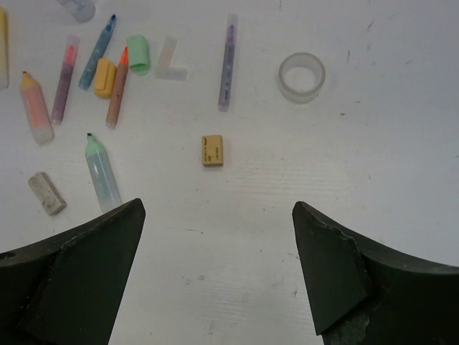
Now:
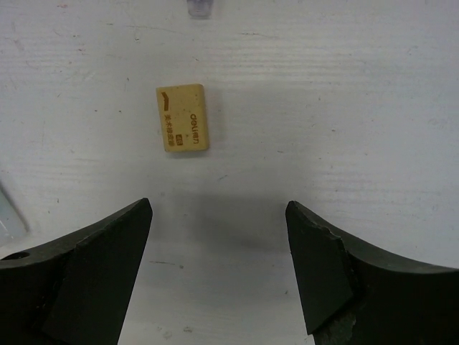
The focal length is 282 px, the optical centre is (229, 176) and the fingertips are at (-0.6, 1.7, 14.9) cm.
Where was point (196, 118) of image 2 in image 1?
[218, 149]
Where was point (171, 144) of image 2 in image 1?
[205, 160]
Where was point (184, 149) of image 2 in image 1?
[211, 162]
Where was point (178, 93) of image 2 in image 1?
[211, 138]
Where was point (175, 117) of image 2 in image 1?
[209, 148]
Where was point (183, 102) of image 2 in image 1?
[213, 141]
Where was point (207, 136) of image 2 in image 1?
[222, 157]
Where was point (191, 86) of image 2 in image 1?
[217, 135]
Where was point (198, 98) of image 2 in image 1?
[219, 140]
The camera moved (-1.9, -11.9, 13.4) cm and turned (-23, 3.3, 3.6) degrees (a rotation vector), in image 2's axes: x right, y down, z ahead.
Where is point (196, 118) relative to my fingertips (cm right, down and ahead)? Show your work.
Same point in image 1: (218, 149)
Lens distortion: small
With the camera's turn undone = (218, 149) rotated by (23, -3.3, -3.6) degrees = (193, 24)
Disparity in y = 24 − 118 = -94 px
Pixels from centre = 24 − 176 = -152 px
Depth = (focal length × move down − pixels from centre × move ahead) ÷ disparity = (282 × (-11.9) − (-152) × 13.4) ÷ (-94) = (-3355.8 − (-2036.8)) ÷ (-94) = -1319 ÷ (-94) = 14.0 cm
Right of the camera = (x − centre x) × depth ÷ focal length = (196 − 229) × 14.0 ÷ 282 = -1.6 cm
Down from the camera = (y − centre y) × depth ÷ focal length = (118 − 176) × 14.0 ÷ 282 = -2.9 cm
Offset = (right, down, depth) − fingertips = (-1.6, -2.9, 14.0) − (-0.6, 1.7, 14.9) = (-1.0, -4.6, -0.9) cm
Between the fingers? no
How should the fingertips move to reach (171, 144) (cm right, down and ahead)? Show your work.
Same point in image 1: (205, 160)
Lens distortion: small
With the camera's turn undone = (205, 160) rotated by (23, -3.3, -3.6) degrees = (180, 39)
Disparity in y = 39 − 144 = -105 px
Pixels from centre = 39 − 176 = -137 px
Depth = (focal length × move down − pixels from centre × move ahead) ÷ disparity = (282 × (-11.9) − (-137) × 13.4) ÷ (-105) = (-3355.8 − (-1835.8)) ÷ (-105) = -1520 ÷ (-105) = 14.5 cm
Right of the camera = (x − centre x) × depth ÷ focal length = (171 − 229) × 14.5 ÷ 282 = -3.0 cm
Down from the camera = (y − centre y) × depth ÷ focal length = (144 − 176) × 14.5 ÷ 282 = -1.6 cm
Offset = (right, down, depth) − fingertips = (-3.0, -1.6, 14.5) − (-0.6, 1.7, 14.9) = (-2.4, -3.3, -0.4) cm
Between the fingers? no
